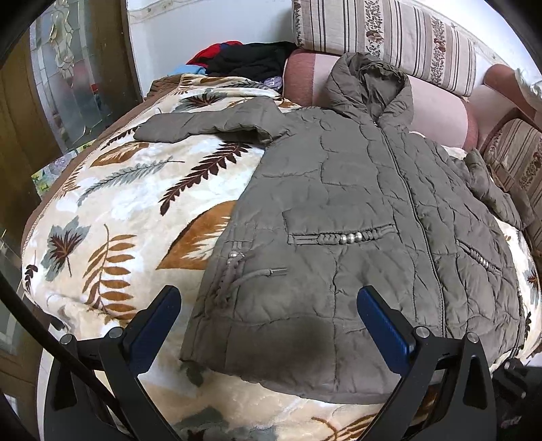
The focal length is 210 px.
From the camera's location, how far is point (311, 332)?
160mm

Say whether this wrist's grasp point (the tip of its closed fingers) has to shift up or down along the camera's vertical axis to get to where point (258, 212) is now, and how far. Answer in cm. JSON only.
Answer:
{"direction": "up", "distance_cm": 5.3}

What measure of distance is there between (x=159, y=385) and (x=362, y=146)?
1.615 feet

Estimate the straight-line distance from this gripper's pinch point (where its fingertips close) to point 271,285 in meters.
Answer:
0.060

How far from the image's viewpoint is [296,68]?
546 millimetres

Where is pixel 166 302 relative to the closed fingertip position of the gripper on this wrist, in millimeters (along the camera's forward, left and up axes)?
(-42, 50, -2)

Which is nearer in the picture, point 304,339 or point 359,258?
point 304,339

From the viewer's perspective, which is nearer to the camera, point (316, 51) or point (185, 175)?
point (185, 175)

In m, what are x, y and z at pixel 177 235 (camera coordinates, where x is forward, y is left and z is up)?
(0.253, 0.119, -0.011)

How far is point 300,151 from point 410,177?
21.0cm

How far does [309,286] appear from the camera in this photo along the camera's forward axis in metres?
0.189

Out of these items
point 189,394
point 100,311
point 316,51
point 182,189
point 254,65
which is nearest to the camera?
point 189,394

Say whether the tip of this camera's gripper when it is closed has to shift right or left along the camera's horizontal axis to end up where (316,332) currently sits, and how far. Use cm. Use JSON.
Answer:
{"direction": "right", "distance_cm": 4.1}

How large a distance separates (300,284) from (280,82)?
0.706 m

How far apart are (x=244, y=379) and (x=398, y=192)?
32.4 centimetres

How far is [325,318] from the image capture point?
16.9 centimetres

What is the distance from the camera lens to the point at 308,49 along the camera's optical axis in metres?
0.516

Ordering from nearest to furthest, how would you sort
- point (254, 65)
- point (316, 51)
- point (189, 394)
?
point (189, 394) → point (316, 51) → point (254, 65)

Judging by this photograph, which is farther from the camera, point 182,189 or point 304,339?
point 182,189

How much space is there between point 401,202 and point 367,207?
77 mm

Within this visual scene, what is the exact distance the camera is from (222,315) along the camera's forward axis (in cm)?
17.3

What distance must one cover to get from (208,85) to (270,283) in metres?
0.758

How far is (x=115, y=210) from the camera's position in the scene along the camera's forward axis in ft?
0.914

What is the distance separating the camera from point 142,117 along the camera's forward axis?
531 millimetres

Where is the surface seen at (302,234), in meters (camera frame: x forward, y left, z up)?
(0.227, -0.037, -0.008)

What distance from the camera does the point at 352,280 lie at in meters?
0.191

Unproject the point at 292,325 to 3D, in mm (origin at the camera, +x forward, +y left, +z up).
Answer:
(164, -20, -84)
